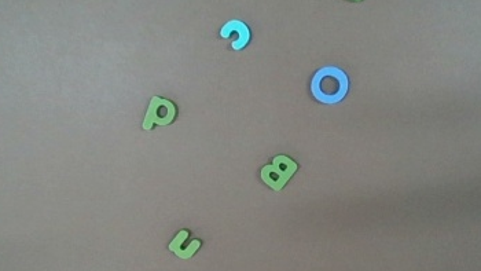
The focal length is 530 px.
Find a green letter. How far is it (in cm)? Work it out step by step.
Position in the image: (276, 174)
Opposite edges: (266, 184), (291, 159)
Size in pixels = √((291 − 266)² + (184 − 159)²) = 35 px
True size ≈ 3.3 cm
Depth = focal length × true size / size in pixels = 530 × 3.3 / 35 = 50.0 cm
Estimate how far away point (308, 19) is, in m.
0.475
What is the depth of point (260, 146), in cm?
49.6
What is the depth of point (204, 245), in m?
0.514
